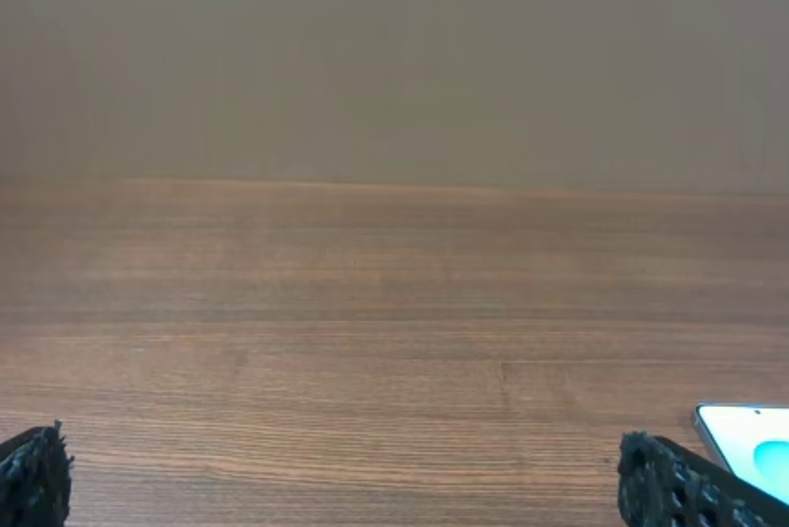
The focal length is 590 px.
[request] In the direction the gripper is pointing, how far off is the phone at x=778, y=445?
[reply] About 16.6 centimetres.
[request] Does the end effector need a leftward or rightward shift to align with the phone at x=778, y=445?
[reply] Looks like right.
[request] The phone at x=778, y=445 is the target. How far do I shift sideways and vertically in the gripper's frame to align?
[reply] It's 22.7 centimetres to the right and 15.8 centimetres down in the gripper's frame.
